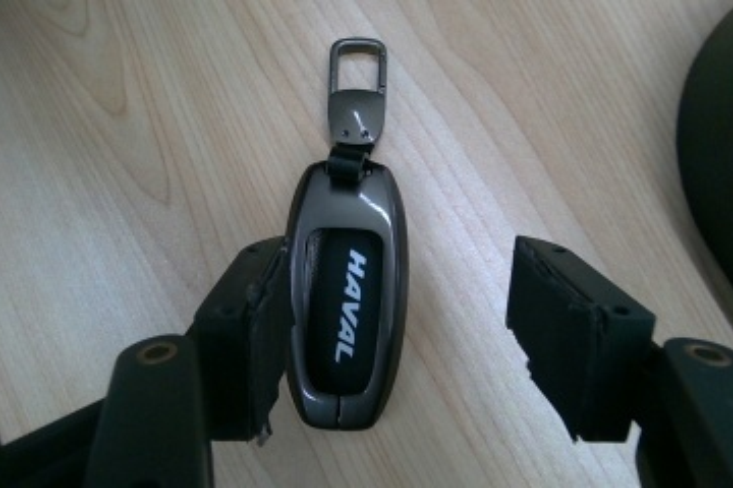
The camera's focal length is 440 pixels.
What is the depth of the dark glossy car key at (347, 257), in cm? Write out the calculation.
Real span ≈ 13.7 cm
Opposite edges: (347, 39), (347, 428)
Span in the image = 428 - 39 = 389 px
Distance = focal length · real span / span in the image = 440 · 13.7 / 389 = 15.5 cm
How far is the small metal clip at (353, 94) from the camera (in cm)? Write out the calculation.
Real span ≈ 1.9 cm
Opposite edges: (331, 93), (383, 96)
Span in the image = √((383 - 331)² + (96 - 93)²) = 52 px
Distance = focal length · real span / span in the image = 440 · 1.9 / 52 = 16.1 cm
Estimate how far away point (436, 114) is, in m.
0.165
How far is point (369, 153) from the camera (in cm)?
15.6
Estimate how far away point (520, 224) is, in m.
0.160
